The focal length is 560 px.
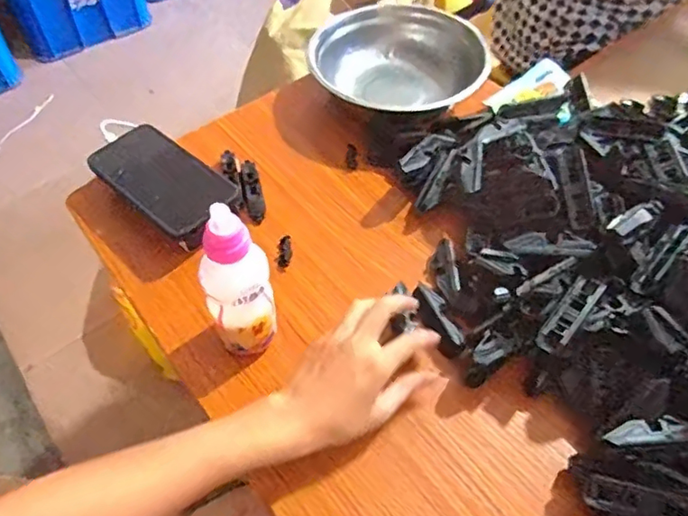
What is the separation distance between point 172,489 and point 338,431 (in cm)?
11.7

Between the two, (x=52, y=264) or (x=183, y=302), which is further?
(x=52, y=264)

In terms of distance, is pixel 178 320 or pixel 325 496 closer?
pixel 325 496

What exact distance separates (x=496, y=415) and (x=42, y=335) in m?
1.107

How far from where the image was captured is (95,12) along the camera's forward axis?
1.913 meters

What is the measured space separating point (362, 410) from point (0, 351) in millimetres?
1145

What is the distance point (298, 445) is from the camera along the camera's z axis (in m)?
0.386

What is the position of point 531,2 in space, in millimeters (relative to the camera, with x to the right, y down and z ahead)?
(310, -424, 952)

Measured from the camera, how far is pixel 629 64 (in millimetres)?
750

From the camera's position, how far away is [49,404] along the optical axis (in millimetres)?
1125

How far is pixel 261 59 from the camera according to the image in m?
1.019

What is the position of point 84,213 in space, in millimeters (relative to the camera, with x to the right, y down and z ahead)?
(-272, -47, 573)

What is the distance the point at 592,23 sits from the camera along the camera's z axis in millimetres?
899

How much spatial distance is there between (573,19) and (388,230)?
576mm

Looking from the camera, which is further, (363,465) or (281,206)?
(281,206)

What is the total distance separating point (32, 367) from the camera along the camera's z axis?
115.7cm

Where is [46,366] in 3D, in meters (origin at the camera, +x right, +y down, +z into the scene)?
(-0.635, 0.232, 1.161)

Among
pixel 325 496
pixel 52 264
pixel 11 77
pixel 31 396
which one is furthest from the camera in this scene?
pixel 11 77

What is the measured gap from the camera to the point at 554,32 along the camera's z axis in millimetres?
931

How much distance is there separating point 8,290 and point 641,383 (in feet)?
4.593

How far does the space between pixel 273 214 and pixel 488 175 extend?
8.56 inches

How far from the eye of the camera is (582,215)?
0.490 metres

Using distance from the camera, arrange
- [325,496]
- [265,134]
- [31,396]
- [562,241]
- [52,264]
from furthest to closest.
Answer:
[52,264], [31,396], [265,134], [562,241], [325,496]
